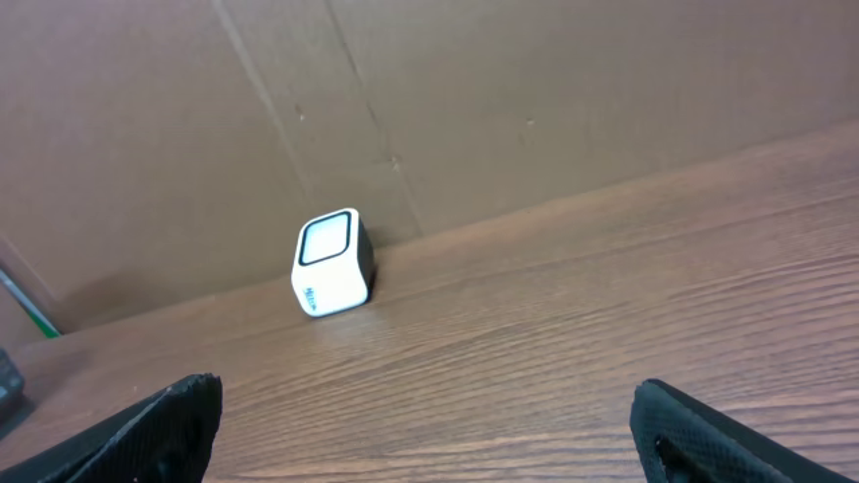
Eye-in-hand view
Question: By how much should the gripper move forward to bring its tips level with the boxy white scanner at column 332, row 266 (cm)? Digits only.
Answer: 38.9

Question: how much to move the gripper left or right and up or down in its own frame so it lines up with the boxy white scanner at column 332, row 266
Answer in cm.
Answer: left by 11.5, down by 17.4

